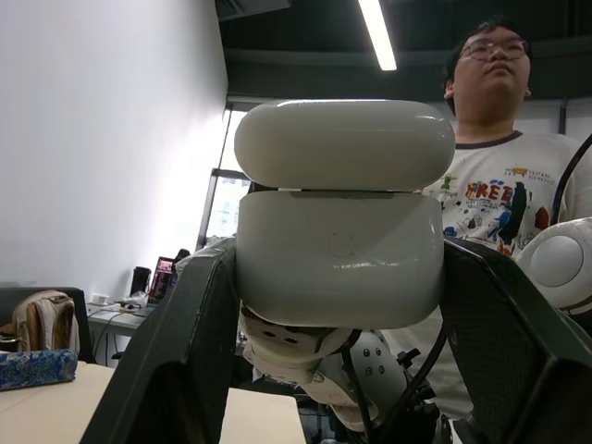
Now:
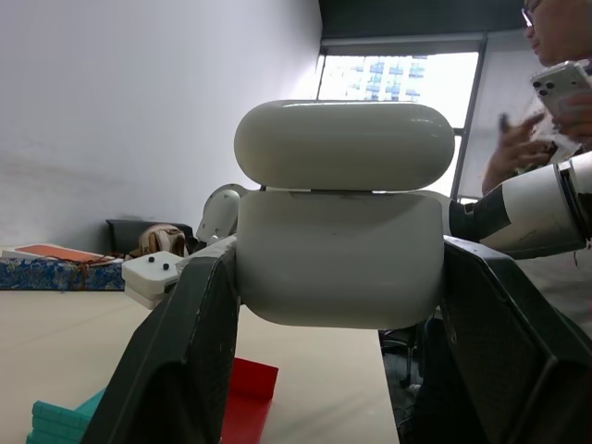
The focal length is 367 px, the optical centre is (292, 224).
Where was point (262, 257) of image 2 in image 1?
moved
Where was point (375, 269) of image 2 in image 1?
moved
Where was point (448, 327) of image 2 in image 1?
on the gripper
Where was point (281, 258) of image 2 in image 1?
moved
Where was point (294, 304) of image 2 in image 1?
on the gripper
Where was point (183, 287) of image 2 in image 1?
on the gripper
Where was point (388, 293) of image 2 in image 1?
on the gripper
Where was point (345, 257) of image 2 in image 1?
moved
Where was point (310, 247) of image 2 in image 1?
moved
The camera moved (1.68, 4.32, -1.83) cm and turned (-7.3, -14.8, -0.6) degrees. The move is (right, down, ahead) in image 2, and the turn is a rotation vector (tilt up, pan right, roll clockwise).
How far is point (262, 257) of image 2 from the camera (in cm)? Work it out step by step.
Same point in image 1: it moved, so can't triangulate
Depth by eye ≈ 8.8 cm
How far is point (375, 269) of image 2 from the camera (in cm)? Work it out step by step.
Same point in image 1: it moved, so can't triangulate
Depth by eye ≈ 8.3 cm
